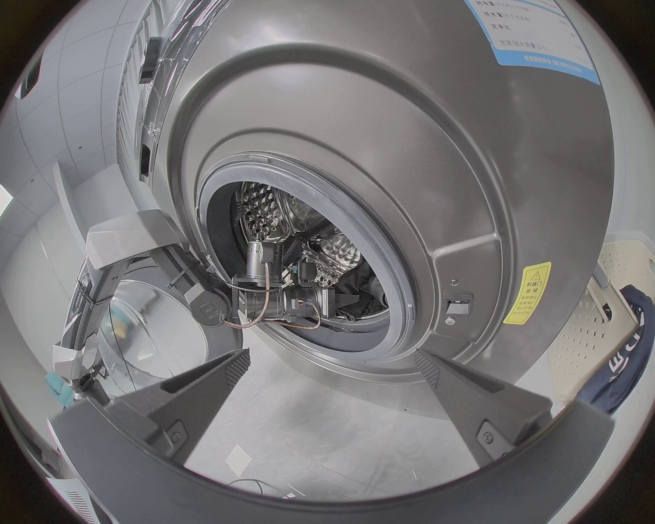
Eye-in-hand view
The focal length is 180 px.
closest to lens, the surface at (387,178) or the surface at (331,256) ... The surface at (387,178).
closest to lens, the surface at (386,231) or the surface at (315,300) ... The surface at (386,231).
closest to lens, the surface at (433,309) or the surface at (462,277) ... The surface at (462,277).
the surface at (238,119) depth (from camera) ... 10.1 cm.
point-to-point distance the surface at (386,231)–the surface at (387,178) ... 3.2 cm.
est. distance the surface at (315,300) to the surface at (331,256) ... 29.5 cm.
